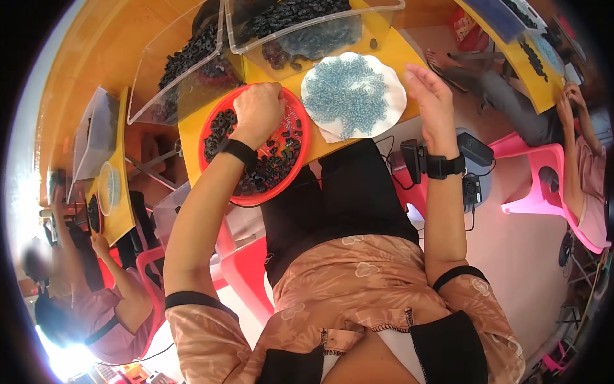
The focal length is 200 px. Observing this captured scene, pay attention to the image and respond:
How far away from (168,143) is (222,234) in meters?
0.804

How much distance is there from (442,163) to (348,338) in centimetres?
25.0

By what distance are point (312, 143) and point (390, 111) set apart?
0.157m

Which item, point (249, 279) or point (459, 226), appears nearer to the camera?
point (459, 226)

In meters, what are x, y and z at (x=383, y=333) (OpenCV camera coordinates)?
(0.079, 0.149, 0.161)

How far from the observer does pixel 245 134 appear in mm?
265

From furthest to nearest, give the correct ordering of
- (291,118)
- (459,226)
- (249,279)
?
1. (249,279)
2. (291,118)
3. (459,226)

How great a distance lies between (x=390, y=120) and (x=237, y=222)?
81.5 centimetres

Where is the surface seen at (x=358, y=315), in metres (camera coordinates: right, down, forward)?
(0.058, 0.140, 0.192)

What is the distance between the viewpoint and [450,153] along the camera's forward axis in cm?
21.6

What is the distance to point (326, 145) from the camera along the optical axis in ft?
1.174

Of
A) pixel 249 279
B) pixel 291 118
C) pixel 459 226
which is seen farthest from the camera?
pixel 249 279

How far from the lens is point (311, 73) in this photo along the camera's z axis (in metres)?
0.335

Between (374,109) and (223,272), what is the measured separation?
0.456 m

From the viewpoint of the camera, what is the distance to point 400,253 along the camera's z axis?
312mm

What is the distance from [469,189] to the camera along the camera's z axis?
1.352ft

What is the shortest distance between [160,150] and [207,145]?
3.127 ft

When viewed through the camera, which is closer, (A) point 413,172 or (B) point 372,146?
(A) point 413,172

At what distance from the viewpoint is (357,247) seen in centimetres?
31.9

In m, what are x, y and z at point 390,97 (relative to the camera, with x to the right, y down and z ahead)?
(0.151, -0.174, 0.315)

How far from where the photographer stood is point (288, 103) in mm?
360

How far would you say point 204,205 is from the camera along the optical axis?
8.71 inches

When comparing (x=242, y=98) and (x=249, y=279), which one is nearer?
(x=242, y=98)
